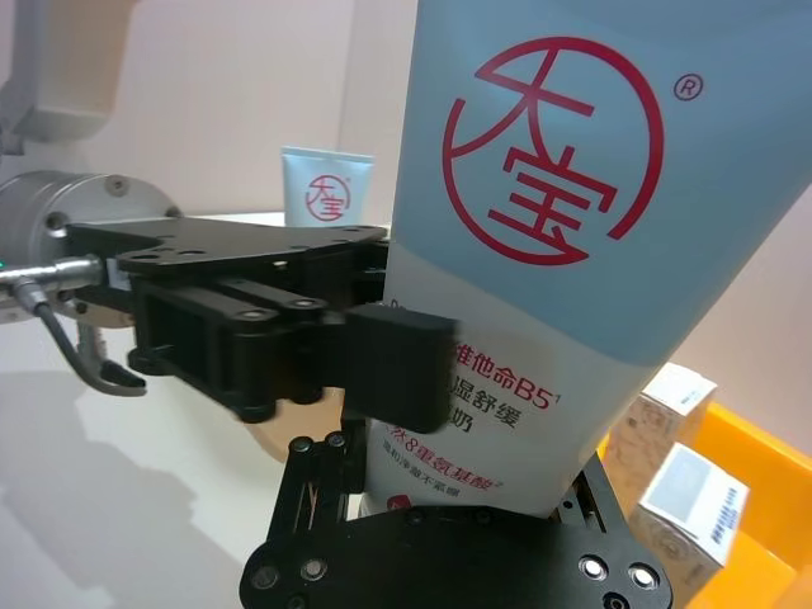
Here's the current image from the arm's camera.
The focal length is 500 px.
What's the red logo at (530, 227)'s width? My estimate is 0.034 m.
